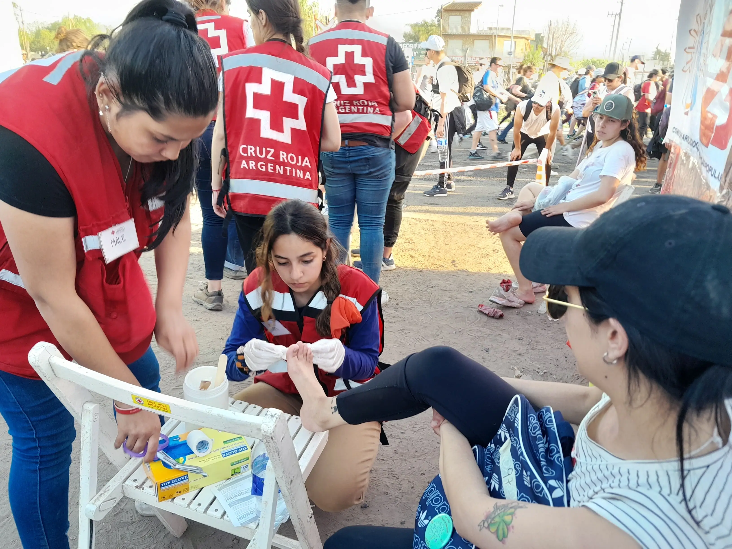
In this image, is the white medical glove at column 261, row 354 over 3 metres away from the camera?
no
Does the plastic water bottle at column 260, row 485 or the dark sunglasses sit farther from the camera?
plastic water bottle
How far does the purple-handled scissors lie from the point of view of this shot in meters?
1.284
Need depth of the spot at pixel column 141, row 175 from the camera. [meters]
1.228
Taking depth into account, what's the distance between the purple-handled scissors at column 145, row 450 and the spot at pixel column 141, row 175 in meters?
0.547
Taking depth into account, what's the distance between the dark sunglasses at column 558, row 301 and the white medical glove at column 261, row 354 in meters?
0.794
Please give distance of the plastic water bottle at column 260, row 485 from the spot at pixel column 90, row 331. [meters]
0.441
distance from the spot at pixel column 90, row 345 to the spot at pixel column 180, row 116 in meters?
0.441
